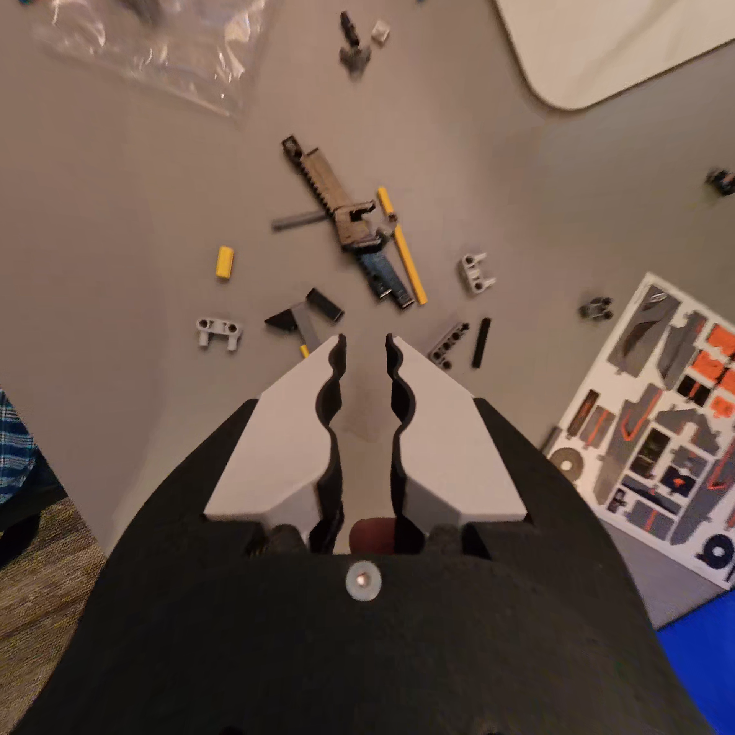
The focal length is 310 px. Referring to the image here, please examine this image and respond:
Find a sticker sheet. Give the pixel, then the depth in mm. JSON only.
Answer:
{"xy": [656, 437], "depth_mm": 200}

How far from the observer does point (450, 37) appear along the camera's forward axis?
179mm

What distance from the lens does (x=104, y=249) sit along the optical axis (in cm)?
17.5

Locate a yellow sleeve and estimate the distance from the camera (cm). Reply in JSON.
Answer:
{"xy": [224, 262], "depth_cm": 17.3}

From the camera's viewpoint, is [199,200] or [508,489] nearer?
[508,489]

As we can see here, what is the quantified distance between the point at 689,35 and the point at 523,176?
0.126m

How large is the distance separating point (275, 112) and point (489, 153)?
0.416ft

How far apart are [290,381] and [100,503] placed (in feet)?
0.570

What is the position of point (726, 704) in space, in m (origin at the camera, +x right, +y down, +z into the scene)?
(0.188, 0.177, 0.162)

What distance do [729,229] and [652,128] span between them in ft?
0.264

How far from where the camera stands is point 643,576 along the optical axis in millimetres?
205

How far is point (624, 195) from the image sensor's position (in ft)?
0.625

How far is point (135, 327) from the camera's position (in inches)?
7.01

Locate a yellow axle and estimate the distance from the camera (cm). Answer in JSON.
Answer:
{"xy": [401, 246], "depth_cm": 18.0}

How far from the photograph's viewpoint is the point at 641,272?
0.635 ft

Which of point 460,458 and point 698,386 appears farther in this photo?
point 698,386

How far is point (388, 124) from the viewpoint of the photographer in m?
0.180

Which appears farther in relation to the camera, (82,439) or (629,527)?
(629,527)

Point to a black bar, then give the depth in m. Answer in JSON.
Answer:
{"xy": [481, 342], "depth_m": 0.187}

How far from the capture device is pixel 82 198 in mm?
172

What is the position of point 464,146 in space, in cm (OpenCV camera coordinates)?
(5.7, -13.1, 18.3)
